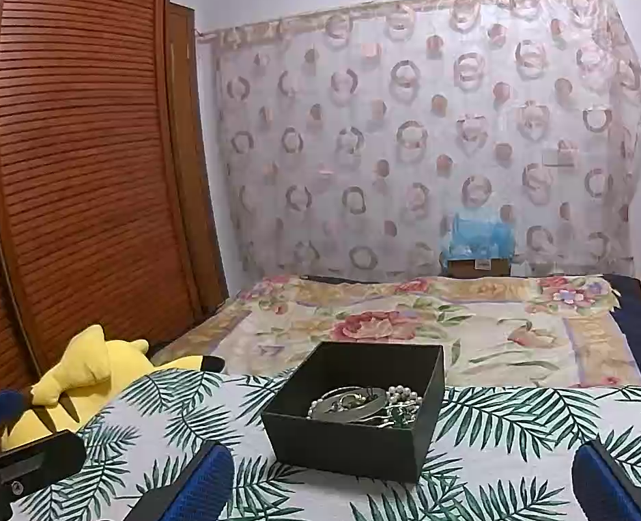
[INFO] point column 599, row 511 depth estimate: 7.3 centimeters
[INFO] z offset point column 265, row 254 from point column 151, row 396: 200.5 centimeters
[INFO] point column 480, row 423 range from camera: 33.6 centimeters
[INFO] camera range to point column 442, row 240: 212.1 centimeters
[INFO] point column 491, row 335 distance from lens: 105.8 centimeters
[INFO] distance camera to point column 235, row 348: 116.5 centimeters
